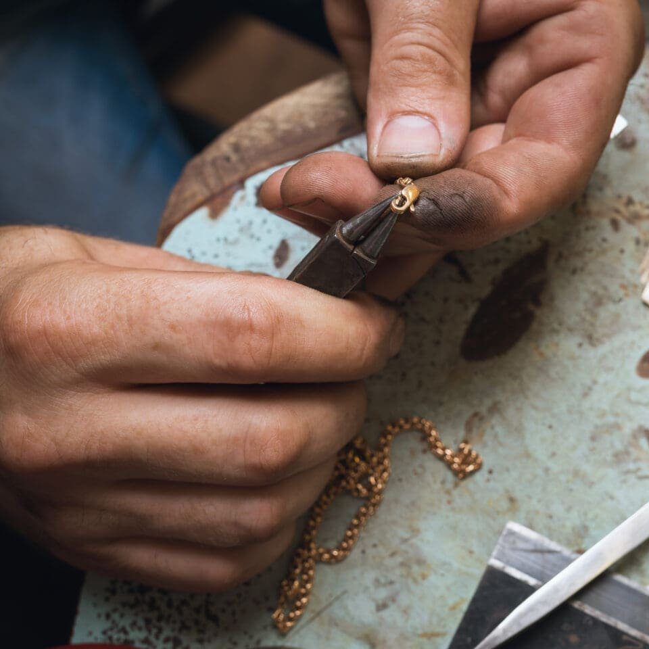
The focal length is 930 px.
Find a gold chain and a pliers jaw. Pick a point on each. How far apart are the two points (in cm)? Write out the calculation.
Gold chain: pixel (366, 486), depth: about 26.3 cm
Pliers jaw: pixel (353, 246), depth: about 20.1 cm
Gap in the image plane: about 6.3 cm
Depth gap = 26.3 - 20.1 = 6.2 cm
Distance = sqrt(gap in the image plane^2 + depth gap^2) = sqrt(6.3^2 + 6.2^2) = 8.8 cm
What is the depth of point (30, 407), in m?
0.224
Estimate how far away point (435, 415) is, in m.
0.262
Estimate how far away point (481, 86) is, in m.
0.259
